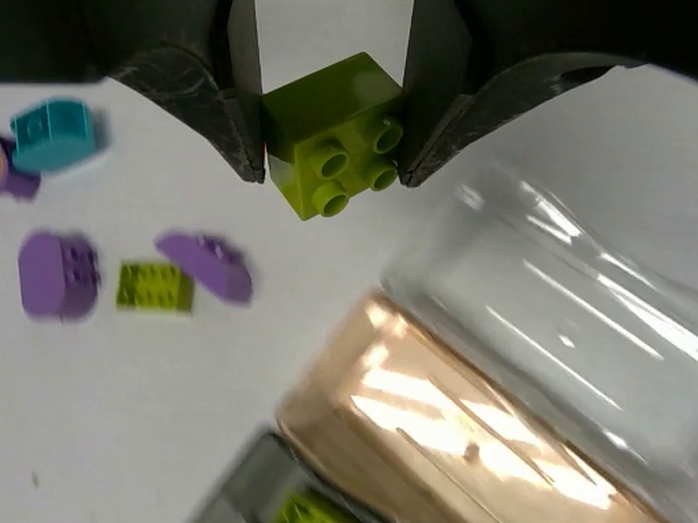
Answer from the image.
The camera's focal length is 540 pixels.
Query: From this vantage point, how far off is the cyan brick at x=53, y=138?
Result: Depth: 37.5 centimetres.
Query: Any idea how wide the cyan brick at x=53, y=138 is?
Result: Approximately 5.7 centimetres.
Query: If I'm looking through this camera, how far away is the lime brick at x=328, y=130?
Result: I'd say 12.9 centimetres.
